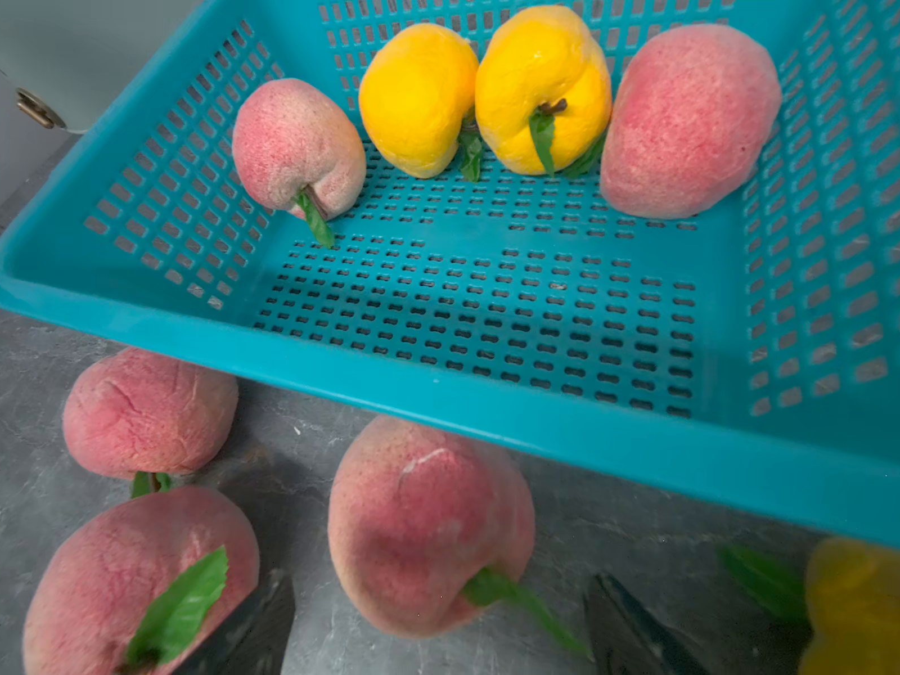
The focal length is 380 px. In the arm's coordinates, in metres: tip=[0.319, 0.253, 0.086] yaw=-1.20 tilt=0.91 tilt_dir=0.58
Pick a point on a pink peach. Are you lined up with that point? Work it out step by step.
Pink peach: pixel (426, 514)
Where the gripper would land if it went straight down: (455, 548)
Error right in the picture ≈ -0.008 m
Error up in the picture ≈ 0.009 m
Picture right, in the arm's axes = (cos(yaw), sin(yaw)) = (cos(-1.20), sin(-1.20)) = (0.362, -0.932)
Picture up, in the arm's axes = (-sin(yaw), cos(yaw)) = (0.932, 0.362)
Move = error right * picture right + error up * picture up = -0.008 * (0.362, -0.932) + 0.009 * (0.932, 0.362) = (0.005, 0.011) m
New position = tip + move = (0.319, 0.253) + (0.005, 0.011) = (0.324, 0.264) m
Distance to move = sqrt(0.005^2 + 0.011^2) = 0.012 m
Lined up (within 0.02 m)? 0.012 < 0.02, so yes
